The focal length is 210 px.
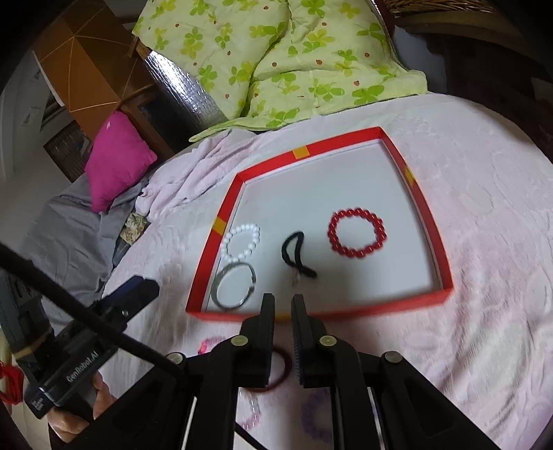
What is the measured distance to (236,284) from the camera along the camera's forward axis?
0.25 meters

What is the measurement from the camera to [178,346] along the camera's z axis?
23.9 centimetres

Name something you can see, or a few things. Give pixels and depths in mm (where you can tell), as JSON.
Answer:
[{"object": "dark red ring", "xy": [277, 377]}, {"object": "red-rimmed tray", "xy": [429, 215], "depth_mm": 159}, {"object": "purple scrunchie", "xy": [316, 415], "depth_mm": 127}, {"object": "silver bangle", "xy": [233, 286]}, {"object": "black hair tie", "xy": [297, 256]}, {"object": "red bead bracelet", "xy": [358, 234]}]

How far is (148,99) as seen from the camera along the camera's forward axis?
688 millimetres

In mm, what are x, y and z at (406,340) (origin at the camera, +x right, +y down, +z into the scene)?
(100, 76, 134)

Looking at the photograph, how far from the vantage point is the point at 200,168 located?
1.664ft

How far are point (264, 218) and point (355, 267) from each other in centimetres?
15.1

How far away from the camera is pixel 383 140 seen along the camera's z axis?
0.891 feet

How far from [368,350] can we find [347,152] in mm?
279

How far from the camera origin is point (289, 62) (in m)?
0.52

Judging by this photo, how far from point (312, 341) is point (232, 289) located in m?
0.18

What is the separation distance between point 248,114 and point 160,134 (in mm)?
429

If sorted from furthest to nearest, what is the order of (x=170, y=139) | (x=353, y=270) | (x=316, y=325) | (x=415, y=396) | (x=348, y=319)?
(x=170, y=139) > (x=353, y=270) > (x=348, y=319) > (x=316, y=325) > (x=415, y=396)

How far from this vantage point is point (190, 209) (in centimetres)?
48.2

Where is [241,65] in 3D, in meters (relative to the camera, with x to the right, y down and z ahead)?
(-0.141, -0.644, 0.556)

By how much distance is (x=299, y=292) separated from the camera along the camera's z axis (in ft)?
0.67

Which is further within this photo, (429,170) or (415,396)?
(429,170)

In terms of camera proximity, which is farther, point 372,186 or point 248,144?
point 248,144
